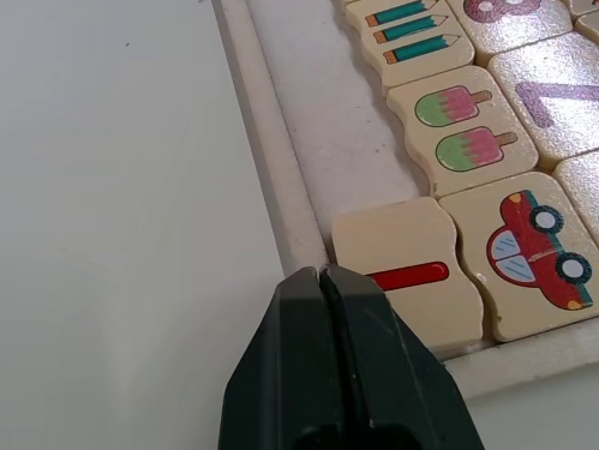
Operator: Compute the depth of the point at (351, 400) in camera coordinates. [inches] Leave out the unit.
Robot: 2.6
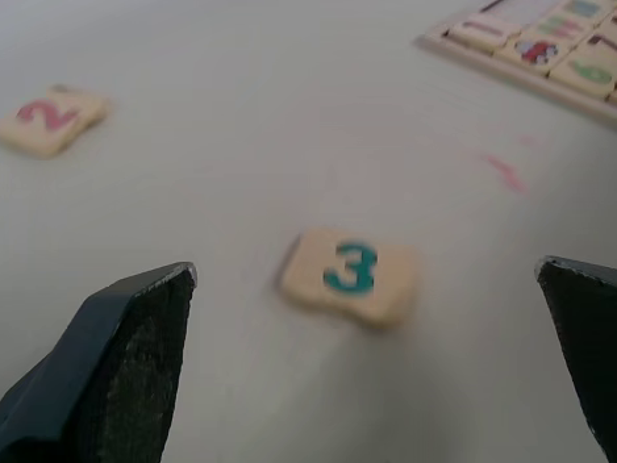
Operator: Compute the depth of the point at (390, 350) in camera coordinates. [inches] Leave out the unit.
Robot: 5.3
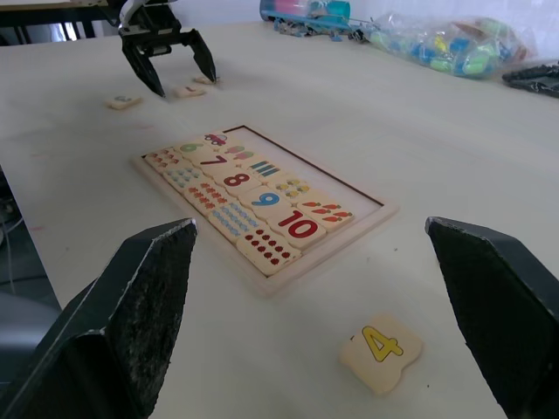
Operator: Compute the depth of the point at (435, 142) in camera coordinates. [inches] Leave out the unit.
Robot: 14.3
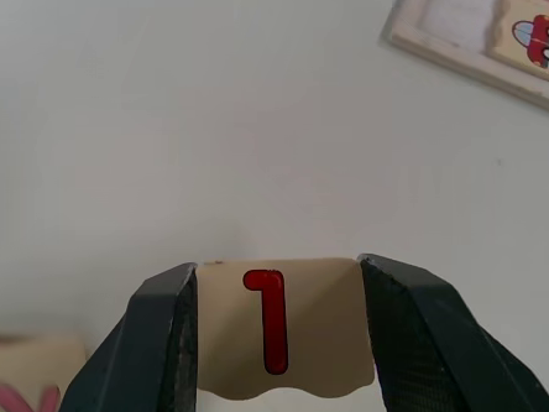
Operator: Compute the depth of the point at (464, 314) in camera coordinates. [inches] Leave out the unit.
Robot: 2.8
